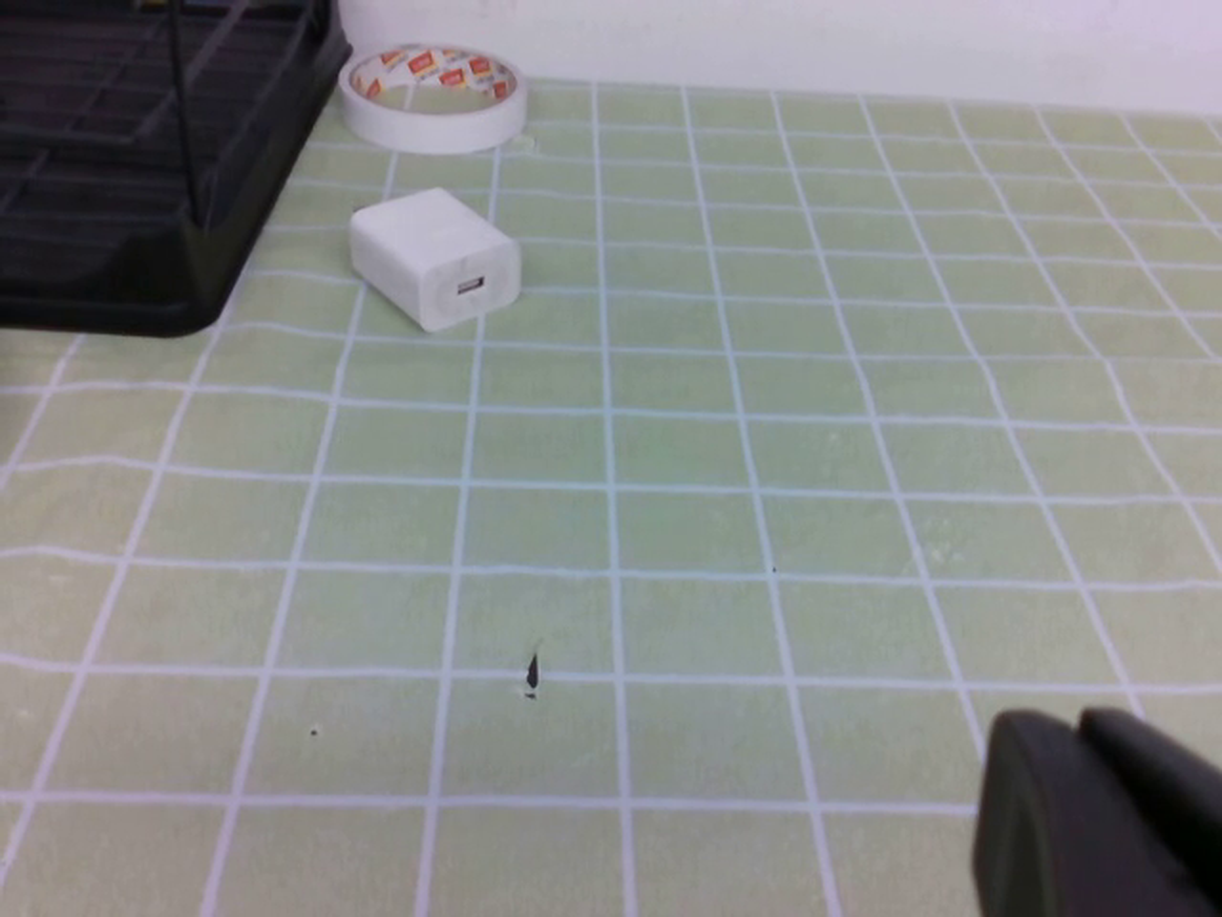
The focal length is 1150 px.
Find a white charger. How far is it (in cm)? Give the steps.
Pixel: (436, 258)
Opposite edges: (374, 205), (498, 310)
Apparent size = sqrt((498 - 374)^2 + (310 - 205)^2) = 162 px
Physical size: about 6.5 cm
Distance = focal length * physical size / apparent size = 1150 * 6.5 / 162 = 46.1 cm
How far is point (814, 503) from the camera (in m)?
0.39
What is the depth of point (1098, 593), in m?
0.37
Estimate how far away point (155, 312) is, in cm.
43.2
